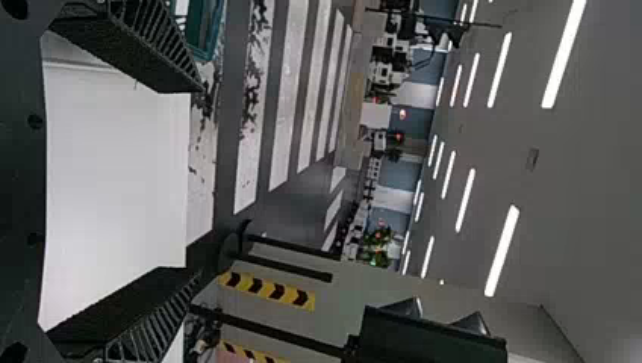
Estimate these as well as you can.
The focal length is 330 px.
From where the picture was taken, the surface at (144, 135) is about 55 centimeters away.
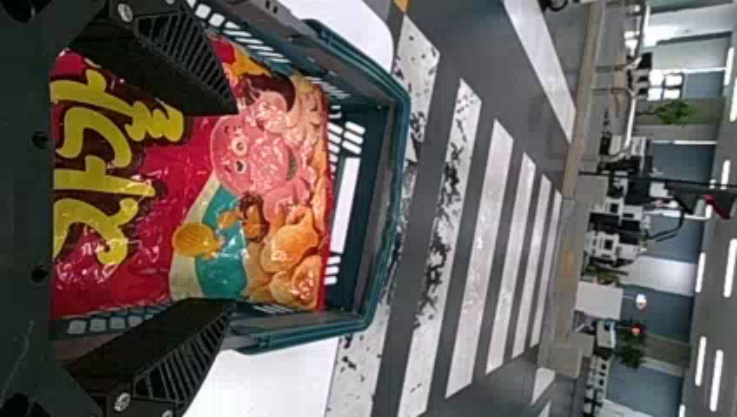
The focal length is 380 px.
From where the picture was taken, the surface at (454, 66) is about 237 centimeters away.
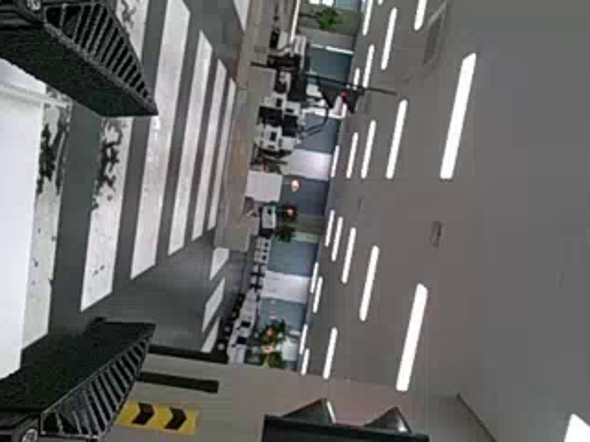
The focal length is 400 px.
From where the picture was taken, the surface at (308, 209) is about 1474 centimeters away.
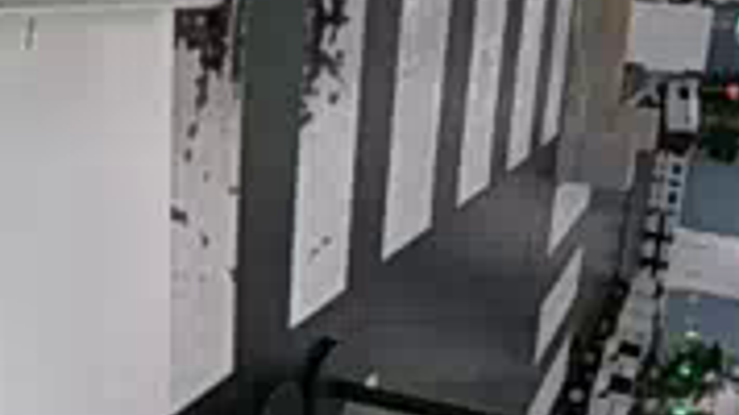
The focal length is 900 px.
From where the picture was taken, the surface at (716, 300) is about 1377 centimeters away.
